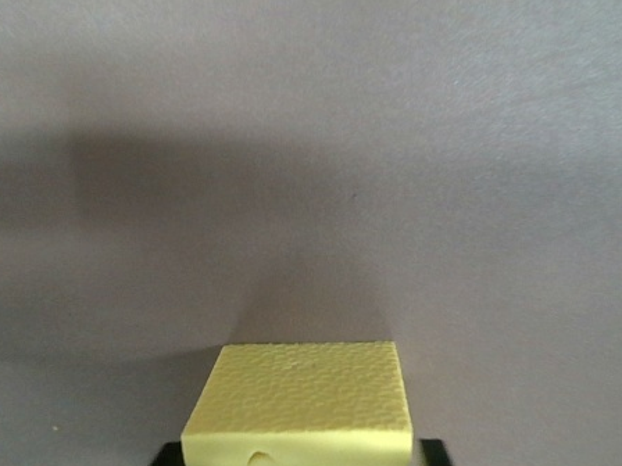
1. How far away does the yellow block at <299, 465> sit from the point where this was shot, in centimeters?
About 13.1 cm.
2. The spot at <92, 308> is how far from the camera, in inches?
About 7.4 in.
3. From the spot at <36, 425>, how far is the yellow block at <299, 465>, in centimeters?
About 12.1 cm.
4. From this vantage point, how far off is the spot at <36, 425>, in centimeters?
About 19.9 cm.
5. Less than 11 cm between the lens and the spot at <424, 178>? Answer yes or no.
No.
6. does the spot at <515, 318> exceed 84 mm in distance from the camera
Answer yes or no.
Yes.
